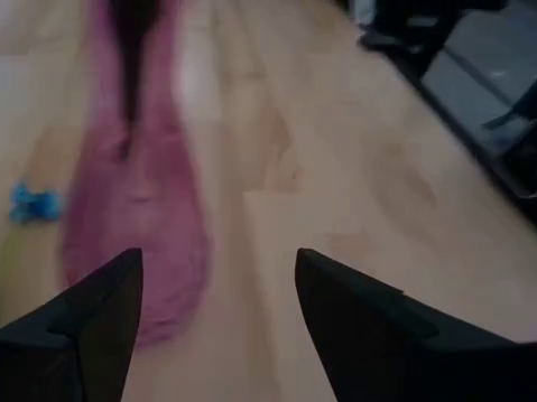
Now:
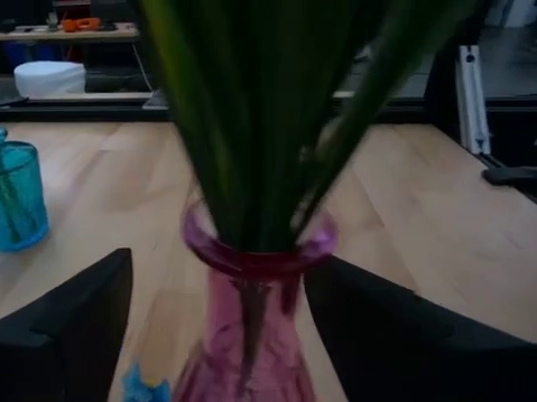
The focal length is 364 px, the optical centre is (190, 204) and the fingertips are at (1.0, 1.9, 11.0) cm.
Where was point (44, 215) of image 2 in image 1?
out of view
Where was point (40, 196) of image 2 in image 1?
out of view
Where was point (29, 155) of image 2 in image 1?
out of view
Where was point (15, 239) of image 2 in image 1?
out of view
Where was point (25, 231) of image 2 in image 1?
out of view
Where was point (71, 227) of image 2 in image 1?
out of view
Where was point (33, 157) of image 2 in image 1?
out of view
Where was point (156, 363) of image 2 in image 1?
[43, 177]
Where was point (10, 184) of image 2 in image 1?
out of view
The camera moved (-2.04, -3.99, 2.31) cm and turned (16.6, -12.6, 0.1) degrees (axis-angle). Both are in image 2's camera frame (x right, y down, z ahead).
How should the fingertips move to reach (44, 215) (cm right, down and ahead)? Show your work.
Same point in image 1: out of view, so can't triangulate
Depth by eye ≈ 33.1 cm
Right of the camera = (x - centre x) × depth / focal length = (44 - 190) × 33.1 / 364 = -13.3 cm
Down from the camera = (y - centre y) × depth / focal length = (215 - 204) × 33.1 / 364 = 1.0 cm
Offset = (right, down, depth) - fingertips = (-13.3, 1.0, 33.1) - (1.0, 1.9, 11.0) = (-14.3, -0.9, 22.1) cm
Would the fingertips close on that exact spot? no
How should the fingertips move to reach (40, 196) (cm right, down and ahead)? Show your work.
Same point in image 1: out of view, so can't triangulate
Depth by eye ≈ 32.1 cm
Right of the camera = (x - centre x) × depth / focal length = (40 - 190) × 32.1 / 364 = -13.2 cm
Down from the camera = (y - centre y) × depth / focal length = (196 - 204) × 32.1 / 364 = -0.7 cm
Offset = (right, down, depth) - fingertips = (-13.2, -0.7, 32.1) - (1.0, 1.9, 11.0) = (-14.2, -2.6, 21.1) cm
Would the fingertips close on that exact spot? no
